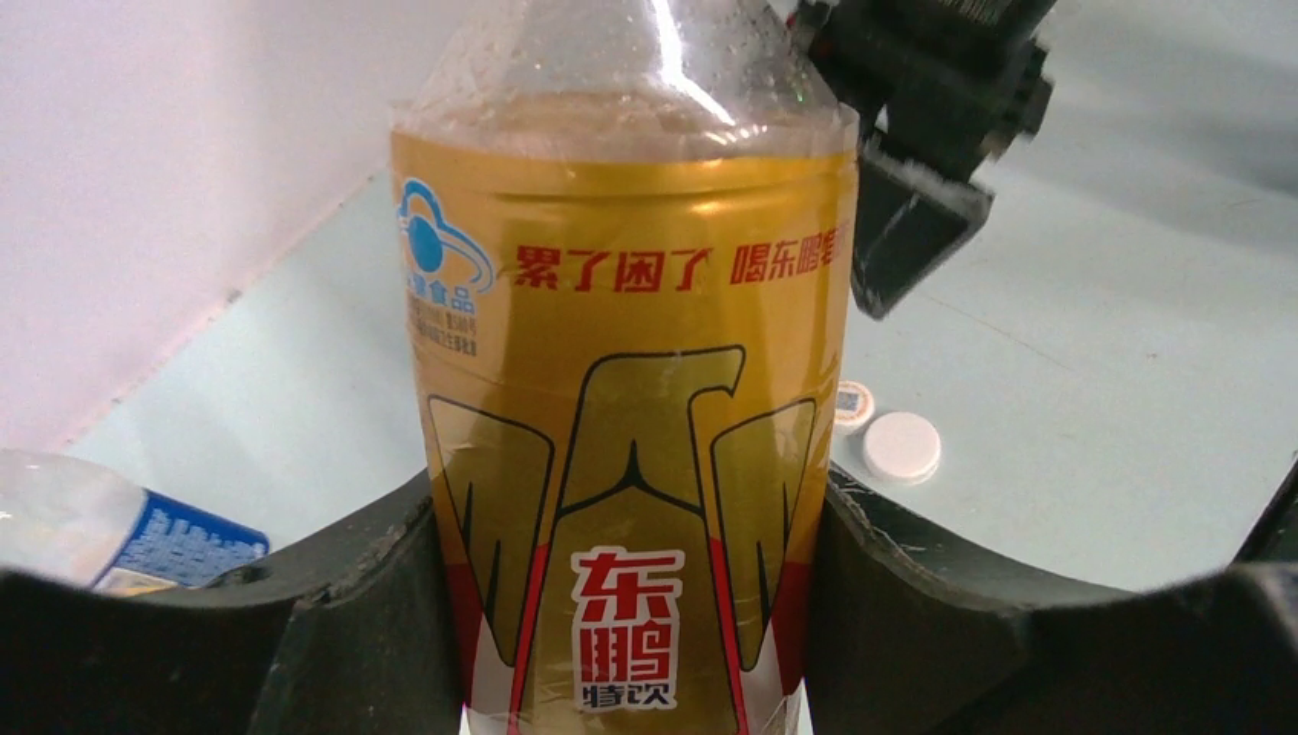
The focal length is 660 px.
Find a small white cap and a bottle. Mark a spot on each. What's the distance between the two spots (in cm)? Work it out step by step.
Small white cap: pixel (903, 443), depth ≈ 35.1 cm
Bottle: pixel (623, 137), depth ≈ 6.9 cm
Offset in the image plane ≈ 15.1 cm
Depth offset = 35.1 - 6.9 = 28.2 cm
Straight-line distance = sqrt(offset in the image plane^2 + depth offset^2) = sqrt(15.1^2 + 28.2^2) = 32.0 cm
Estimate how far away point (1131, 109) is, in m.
0.429
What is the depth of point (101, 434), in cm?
58.1
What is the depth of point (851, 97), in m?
0.221
